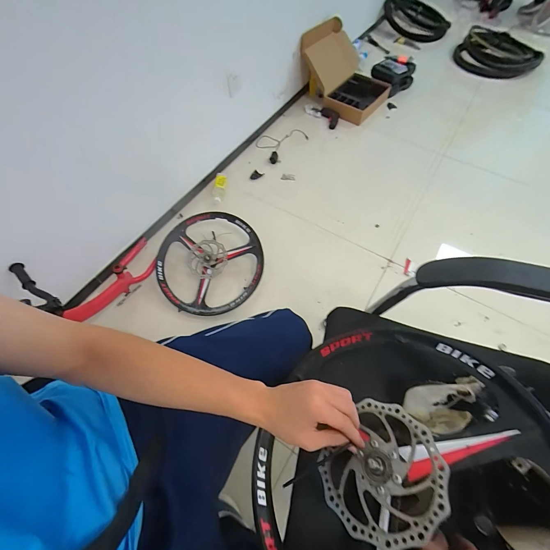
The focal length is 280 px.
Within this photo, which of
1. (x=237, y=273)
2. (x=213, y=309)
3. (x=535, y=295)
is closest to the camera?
(x=535, y=295)

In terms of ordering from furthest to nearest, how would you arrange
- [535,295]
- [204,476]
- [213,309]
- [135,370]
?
1. [213,309]
2. [204,476]
3. [535,295]
4. [135,370]

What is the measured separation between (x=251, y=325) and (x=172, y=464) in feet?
0.797

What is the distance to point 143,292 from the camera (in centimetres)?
112.4

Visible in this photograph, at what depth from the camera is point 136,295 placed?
1.108 m

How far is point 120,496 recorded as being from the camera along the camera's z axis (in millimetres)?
348

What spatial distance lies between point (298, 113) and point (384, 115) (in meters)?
0.519

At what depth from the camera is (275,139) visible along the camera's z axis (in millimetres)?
1603

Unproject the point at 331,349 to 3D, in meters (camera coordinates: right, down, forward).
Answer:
(0.105, 0.137, 0.526)

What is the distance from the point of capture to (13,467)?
0.257 m

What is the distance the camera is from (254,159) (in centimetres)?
148.2

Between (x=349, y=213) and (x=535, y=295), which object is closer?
(x=535, y=295)

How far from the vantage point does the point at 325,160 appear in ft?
5.237

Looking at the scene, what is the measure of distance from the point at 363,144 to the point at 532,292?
4.687ft

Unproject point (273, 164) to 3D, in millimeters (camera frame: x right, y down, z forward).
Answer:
(-5, -582, 1492)

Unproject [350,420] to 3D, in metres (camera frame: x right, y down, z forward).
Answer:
(0.092, 0.177, 0.345)

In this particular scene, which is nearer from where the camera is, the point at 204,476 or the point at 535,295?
the point at 535,295

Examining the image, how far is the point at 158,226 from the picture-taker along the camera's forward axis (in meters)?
1.231

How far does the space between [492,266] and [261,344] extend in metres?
0.370

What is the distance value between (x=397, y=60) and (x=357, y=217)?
1268 mm

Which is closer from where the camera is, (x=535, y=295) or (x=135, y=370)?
(x=135, y=370)

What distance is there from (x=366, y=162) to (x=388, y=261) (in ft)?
2.137

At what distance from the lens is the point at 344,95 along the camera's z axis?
1728mm
